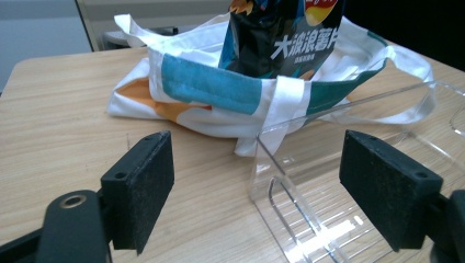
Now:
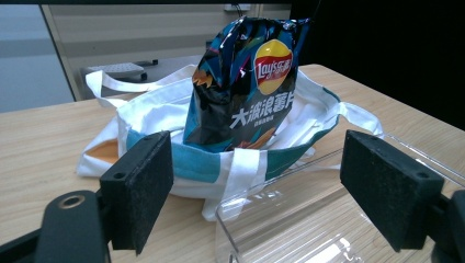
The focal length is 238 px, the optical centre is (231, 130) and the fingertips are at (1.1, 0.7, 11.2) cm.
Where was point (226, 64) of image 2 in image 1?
out of view
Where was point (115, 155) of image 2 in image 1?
[146, 95]
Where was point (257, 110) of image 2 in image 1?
[299, 42]
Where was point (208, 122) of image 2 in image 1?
[245, 56]
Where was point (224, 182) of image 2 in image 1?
[264, 113]
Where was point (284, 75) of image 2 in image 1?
[331, 6]
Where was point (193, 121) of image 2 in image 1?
[228, 57]
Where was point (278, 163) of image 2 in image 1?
[320, 99]
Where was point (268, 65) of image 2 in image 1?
out of view
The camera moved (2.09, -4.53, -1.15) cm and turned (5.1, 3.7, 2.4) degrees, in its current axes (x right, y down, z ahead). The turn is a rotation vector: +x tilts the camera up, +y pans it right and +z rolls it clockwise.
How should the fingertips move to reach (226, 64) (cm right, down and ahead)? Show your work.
In image 1: out of view, so can't triangulate
Estimated depth ≈ 21.1 cm
Right of the camera = (x - centre x) · depth / focal length = (226 - 231) · 21.1 / 238 = -0.4 cm
Down from the camera = (y - centre y) · depth / focal length = (64 - 130) · 21.1 / 238 = -5.9 cm
From the fingertips = (right, down, depth) - fingertips = (-0.4, -5.9, 21.1) - (1.1, 0.7, 11.2) = (-1.5, -6.6, 9.9) cm
Would the fingertips close on that exact spot? no
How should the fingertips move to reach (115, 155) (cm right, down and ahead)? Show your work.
In image 1: (146, 95)
Lens distortion: small
Without the rotation = (146, 95) rotated by (-5.1, -3.7, -2.4) degrees = (128, 120)
Shift in y = 120 - 155 = -35 px
Pixels from centre = 120 - 130 = -10 px
Depth = (focal length · move down - pixels from centre · move ahead) / shift = (238 · (-4.53) - (-10) · (-1.15)) / (-35) = (-1078.14 - 11.5) / (-35) = -1089.64 / (-35) = 31.1 cm
Right of the camera = (x - centre x) · depth / focal length = (115 - 231) · 31.1 / 238 = -15.2 cm
Down from the camera = (y - centre y) · depth / focal length = (155 - 130) · 31.1 / 238 = 3.3 cm
From the fingertips = (right, down, depth) - fingertips = (-15.2, 3.3, 31.1) - (1.1, 0.7, 11.2) = (-16.3, 2.6, 19.9) cm
Would the fingertips close on that exact spot? no
